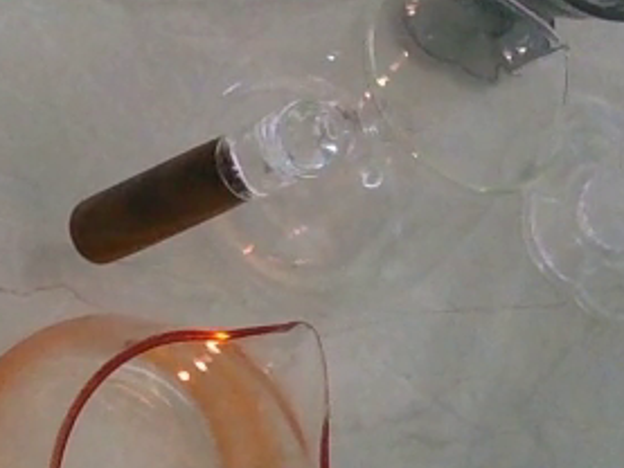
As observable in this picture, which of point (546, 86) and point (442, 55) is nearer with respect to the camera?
point (442, 55)

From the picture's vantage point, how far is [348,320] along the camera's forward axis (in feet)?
1.164

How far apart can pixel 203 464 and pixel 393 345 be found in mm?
92

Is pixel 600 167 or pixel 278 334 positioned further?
pixel 600 167

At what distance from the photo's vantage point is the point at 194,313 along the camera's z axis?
1.060 ft

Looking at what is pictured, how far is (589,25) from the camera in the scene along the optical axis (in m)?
0.475

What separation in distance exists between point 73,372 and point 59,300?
0.080ft

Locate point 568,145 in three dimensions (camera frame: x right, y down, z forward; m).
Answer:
(0.125, -0.044, 0.442)

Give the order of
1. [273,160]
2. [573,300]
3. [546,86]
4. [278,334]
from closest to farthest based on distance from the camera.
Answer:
[273,160] → [278,334] → [573,300] → [546,86]

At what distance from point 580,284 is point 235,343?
0.584ft

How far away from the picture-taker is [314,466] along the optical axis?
0.332 meters

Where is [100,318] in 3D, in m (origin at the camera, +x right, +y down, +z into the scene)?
(-0.073, 0.029, 0.305)

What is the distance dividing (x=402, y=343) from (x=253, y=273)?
69 mm

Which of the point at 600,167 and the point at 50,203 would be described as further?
the point at 600,167

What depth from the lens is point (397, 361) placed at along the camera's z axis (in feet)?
1.186

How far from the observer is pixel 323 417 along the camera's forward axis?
33.6 centimetres

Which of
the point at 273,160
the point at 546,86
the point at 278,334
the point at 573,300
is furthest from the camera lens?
the point at 546,86

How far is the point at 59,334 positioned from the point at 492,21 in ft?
0.765

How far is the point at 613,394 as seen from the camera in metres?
0.414

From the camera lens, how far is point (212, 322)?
1.070ft

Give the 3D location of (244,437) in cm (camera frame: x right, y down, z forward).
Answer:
(-2.4, 7.1, 32.1)

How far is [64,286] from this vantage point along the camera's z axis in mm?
301

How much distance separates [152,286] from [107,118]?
6.5 centimetres
